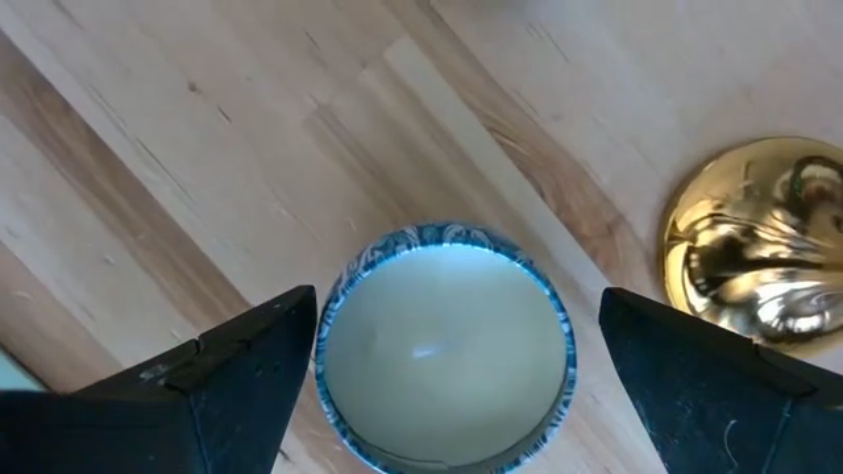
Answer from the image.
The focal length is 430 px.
The gold holder at <758, 244> lies, in relation to the small blue-and-white cup, on the right side of it in the image.
Gripper direction (vertical, image) to get away from the gold holder at <758, 244>: down.
In this shot, the vertical image direction of the small blue-and-white cup with respect to the gold holder at <758, 244> is down.
